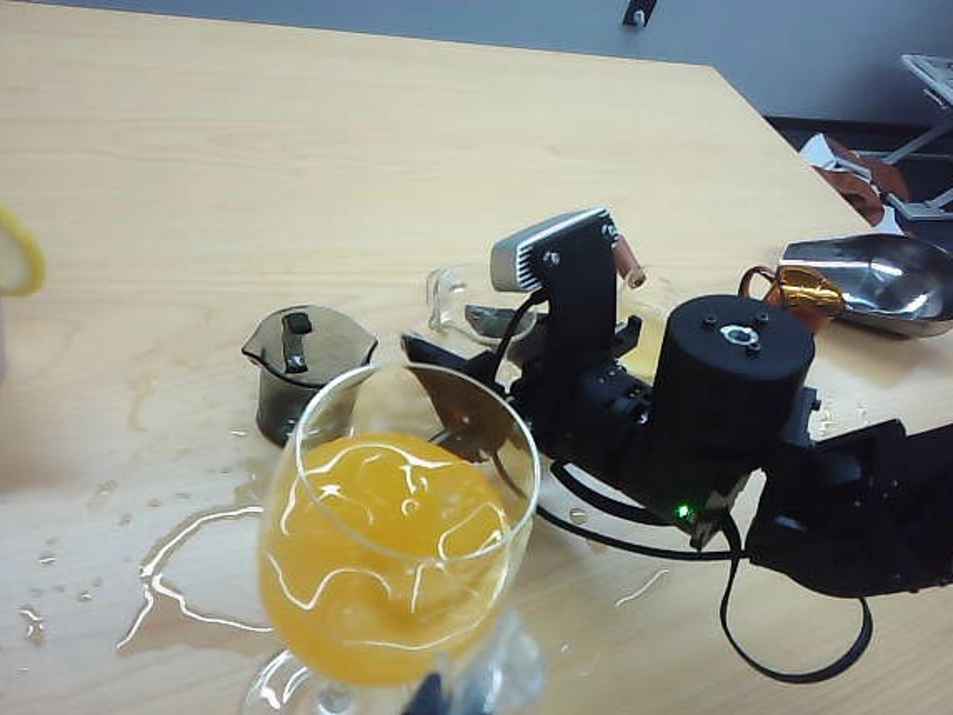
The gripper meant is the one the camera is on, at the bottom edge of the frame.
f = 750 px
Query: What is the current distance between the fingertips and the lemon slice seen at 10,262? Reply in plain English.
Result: roughly 326 mm
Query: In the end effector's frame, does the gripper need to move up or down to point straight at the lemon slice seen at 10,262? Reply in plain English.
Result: It's down.
